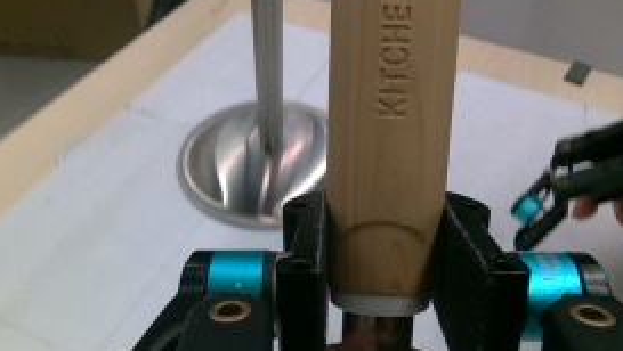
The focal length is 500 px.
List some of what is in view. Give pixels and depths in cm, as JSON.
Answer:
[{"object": "handle", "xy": [393, 108], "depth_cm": 7.6}]

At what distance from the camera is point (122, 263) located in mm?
332

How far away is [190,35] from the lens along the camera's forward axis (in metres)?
0.57

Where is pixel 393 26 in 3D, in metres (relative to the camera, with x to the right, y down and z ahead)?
(0.012, -0.022, 0.076)

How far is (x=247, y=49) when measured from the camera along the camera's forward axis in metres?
0.52

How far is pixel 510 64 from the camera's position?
1.800 feet

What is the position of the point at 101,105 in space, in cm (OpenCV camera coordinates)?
(-19.4, -6.4, 47.3)

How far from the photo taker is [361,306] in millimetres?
81

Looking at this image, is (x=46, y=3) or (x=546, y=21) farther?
(x=546, y=21)

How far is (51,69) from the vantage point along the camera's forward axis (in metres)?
1.55

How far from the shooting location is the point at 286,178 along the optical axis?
0.38m

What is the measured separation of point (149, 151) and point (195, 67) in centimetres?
12.4

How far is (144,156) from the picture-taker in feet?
1.33

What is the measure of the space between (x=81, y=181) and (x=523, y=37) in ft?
5.79

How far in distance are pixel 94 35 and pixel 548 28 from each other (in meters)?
1.57

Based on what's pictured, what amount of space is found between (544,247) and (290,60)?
29.8 cm

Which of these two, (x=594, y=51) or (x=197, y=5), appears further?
(x=594, y=51)

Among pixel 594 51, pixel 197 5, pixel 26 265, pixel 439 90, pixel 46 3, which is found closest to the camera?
pixel 439 90
